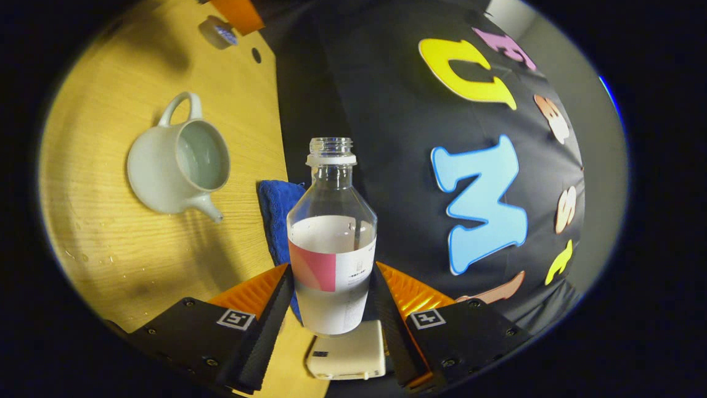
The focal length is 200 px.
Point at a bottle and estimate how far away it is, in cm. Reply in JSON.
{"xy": [333, 245], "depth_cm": 9.8}
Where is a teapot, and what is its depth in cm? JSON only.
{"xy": [177, 169], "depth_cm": 9.0}
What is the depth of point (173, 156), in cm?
8.7
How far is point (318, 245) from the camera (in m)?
0.099
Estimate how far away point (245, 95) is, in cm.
35.5
